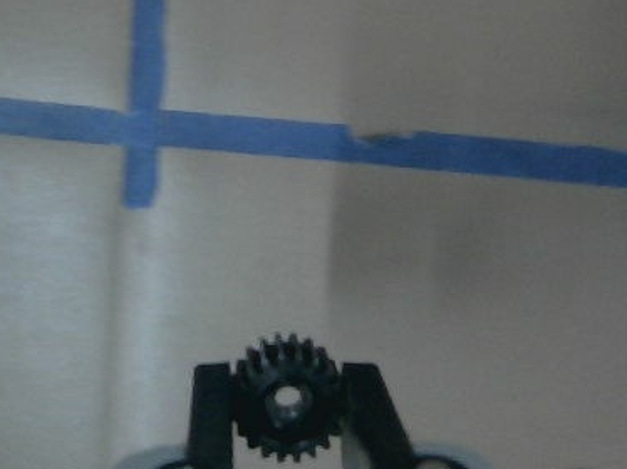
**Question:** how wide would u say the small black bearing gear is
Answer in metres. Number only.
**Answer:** 0.021

